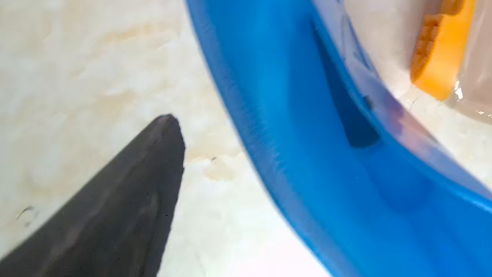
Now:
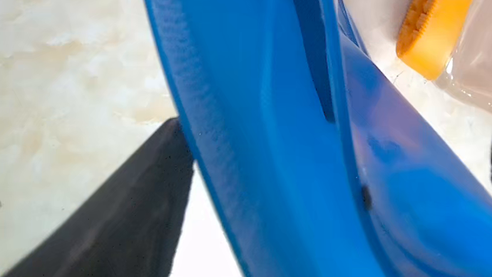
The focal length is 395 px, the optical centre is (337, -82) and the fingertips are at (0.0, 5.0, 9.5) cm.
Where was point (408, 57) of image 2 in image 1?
[420, 83]
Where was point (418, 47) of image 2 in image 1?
[428, 71]
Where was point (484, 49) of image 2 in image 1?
[487, 68]
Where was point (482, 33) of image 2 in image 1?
[484, 54]
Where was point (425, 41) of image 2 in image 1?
[434, 65]
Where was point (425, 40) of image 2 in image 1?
[433, 65]
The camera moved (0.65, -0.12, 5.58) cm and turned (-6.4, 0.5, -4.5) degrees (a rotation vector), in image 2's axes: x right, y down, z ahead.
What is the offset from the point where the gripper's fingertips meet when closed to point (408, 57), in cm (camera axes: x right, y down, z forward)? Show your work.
In image 1: (420, 83)
Lens distortion: small, but non-square pixels can throw off triangulation
Depth by eye: about 31.1 cm
Right of the camera: about 5.6 cm
Down from the camera: about 10.3 cm
From the fingertips = (right, down, depth) - fingertips = (5.6, 10.3, 31.1) - (0.0, 5.0, 9.5) = (5.6, 5.3, 21.6) cm
Between the fingers? no
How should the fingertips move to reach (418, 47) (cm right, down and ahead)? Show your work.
In image 1: (428, 71)
Lens distortion: small, but non-square pixels can throw off triangulation
Depth by eye: about 30.4 cm
Right of the camera: about 6.2 cm
Down from the camera: about 9.3 cm
From the fingertips = (right, down, depth) - fingertips = (6.2, 9.3, 30.4) - (0.0, 5.0, 9.5) = (6.2, 4.3, 20.9) cm
Between the fingers? no
